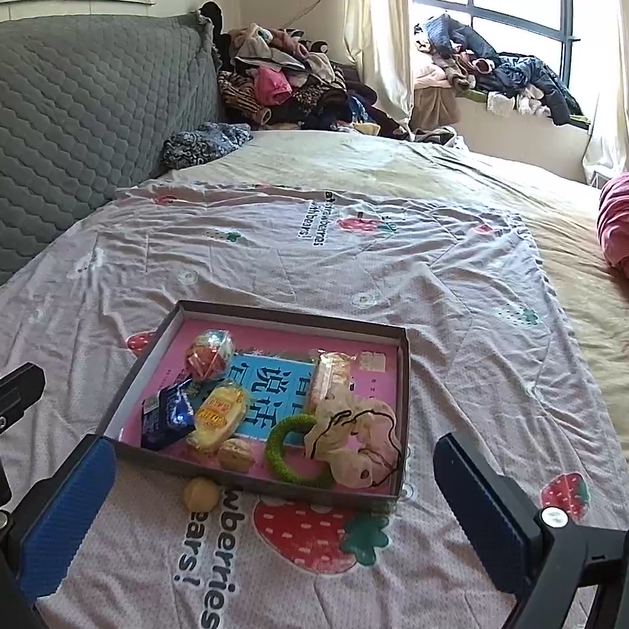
Operator: To set a cup down as far from the small round cookie @ (199, 493) as possible, which side of the image should it go on, left or right?
Robot: Right
Operator: Suppose a robot must pull the red-orange packet @ (209, 353), not push it, so it ends up further off-centre in the image. Which side of the red-orange packet @ (209, 353) should the gripper hold, left or right?
Robot: Left
Operator: With x increasing rightward in the image, would sorting the list [the red-orange packet @ (209, 353), the long pastry packet @ (329, 378)] by ascending x leave it unchanged?
Robot: Yes
Operator: If the robot clears objects from right to left in the image, which does it pick first, the long pastry packet @ (329, 378) or the yellow packet @ (221, 412)?
Robot: The long pastry packet
